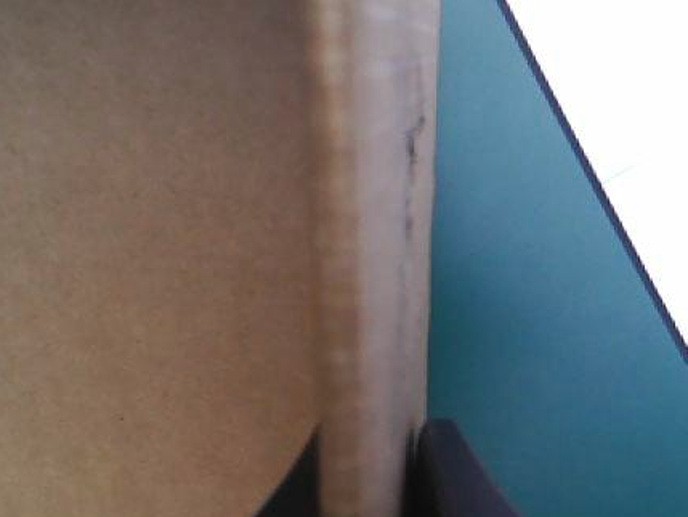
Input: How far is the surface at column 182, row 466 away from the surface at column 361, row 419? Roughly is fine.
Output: 0.13 m
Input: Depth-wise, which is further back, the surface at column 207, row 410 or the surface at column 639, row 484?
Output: the surface at column 639, row 484
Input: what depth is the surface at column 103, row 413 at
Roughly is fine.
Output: 0.20 m
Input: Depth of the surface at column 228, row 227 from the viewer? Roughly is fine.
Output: 0.18 m
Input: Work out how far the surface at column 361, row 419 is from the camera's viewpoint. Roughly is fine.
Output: 0.08 m
